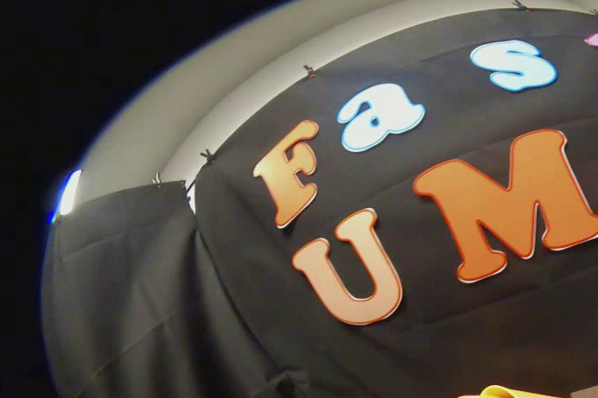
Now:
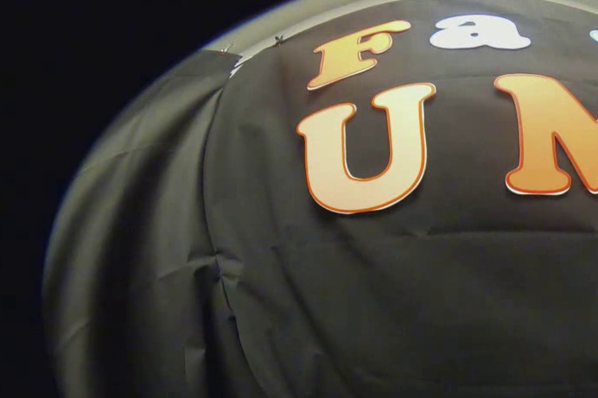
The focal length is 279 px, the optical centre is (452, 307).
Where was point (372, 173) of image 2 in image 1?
[367, 293]
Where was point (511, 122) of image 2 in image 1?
[441, 222]
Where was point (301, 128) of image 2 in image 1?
[296, 264]
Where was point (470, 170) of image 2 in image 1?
[431, 274]
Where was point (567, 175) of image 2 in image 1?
[501, 253]
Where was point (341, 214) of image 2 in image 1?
[362, 325]
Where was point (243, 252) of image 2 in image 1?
[303, 362]
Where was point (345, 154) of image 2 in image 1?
[340, 281]
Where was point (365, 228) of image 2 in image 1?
[381, 329]
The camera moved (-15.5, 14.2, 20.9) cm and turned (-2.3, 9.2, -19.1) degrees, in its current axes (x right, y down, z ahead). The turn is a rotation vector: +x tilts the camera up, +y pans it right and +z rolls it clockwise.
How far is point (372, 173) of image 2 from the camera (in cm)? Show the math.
Same point in image 1: (367, 293)
Lens distortion: too large to triangulate
Estimated depth ≈ 48.4 cm
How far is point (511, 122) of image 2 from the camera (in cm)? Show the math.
Same point in image 1: (441, 222)
Lens distortion: too large to triangulate
Estimated depth ≈ 40.4 cm
